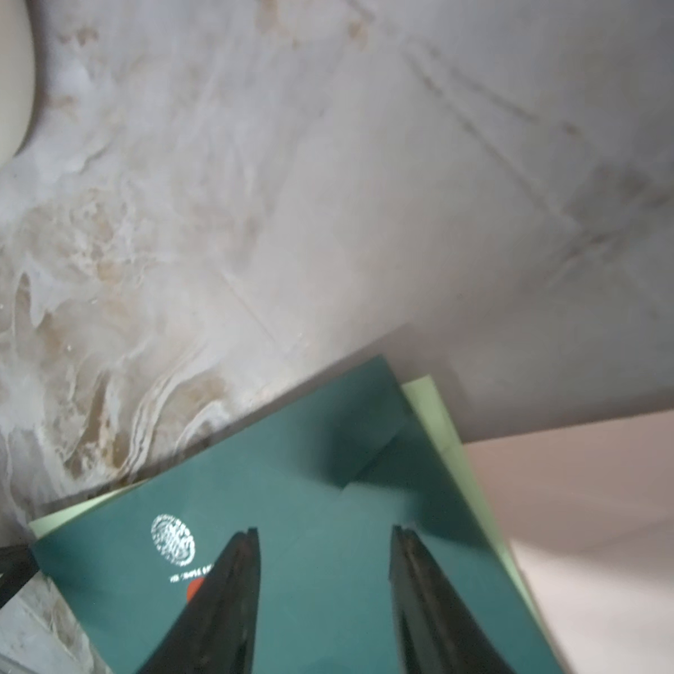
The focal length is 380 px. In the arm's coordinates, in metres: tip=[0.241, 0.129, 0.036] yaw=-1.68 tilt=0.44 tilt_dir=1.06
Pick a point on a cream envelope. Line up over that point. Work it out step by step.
Cream envelope: at (623, 506)
Spot straight below the gripper: (350, 503)
Gap right in the picture: about 0.065 m
Gap up in the picture: about 0.014 m
Picture right, in the arm's axes = (cos(yaw), sin(yaw)) = (cos(-1.68), sin(-1.68)) = (-0.109, -0.994)
Picture up, in the arm's axes = (-sin(yaw), cos(yaw)) = (0.994, -0.109)
Move = gap right * picture right + gap up * picture up = 0.065 * (-0.109, -0.994) + 0.014 * (0.994, -0.109) = (0.007, -0.066) m
Goal = tip + move = (0.241, 0.129) + (0.007, -0.066) = (0.248, 0.063) m
Distance to move = sqrt(0.007^2 + (-0.066)^2) = 0.066 m
Lined up before the move (within 0.02 m)? 0.066 >= 0.02, so no
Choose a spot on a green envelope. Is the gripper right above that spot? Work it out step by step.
Green envelope: at (335, 471)
Spot straight below the gripper: (350, 503)
Gap right in the picture: about -0.005 m
Gap up in the picture: about 0.009 m
Picture right, in the arm's axes = (cos(yaw), sin(yaw)) = (cos(-1.68), sin(-1.68)) = (-0.109, -0.994)
Picture up, in the arm's axes = (-sin(yaw), cos(yaw)) = (0.994, -0.109)
Move = gap right * picture right + gap up * picture up = -0.005 * (-0.109, -0.994) + 0.009 * (0.994, -0.109) = (0.009, 0.004) m
Goal = tip + move = (0.241, 0.129) + (0.009, 0.004) = (0.250, 0.133) m
Distance to move = sqrt(0.009^2 + 0.004^2) = 0.010 m
Lined up (within 0.02 m)? 0.010 < 0.02, so yes
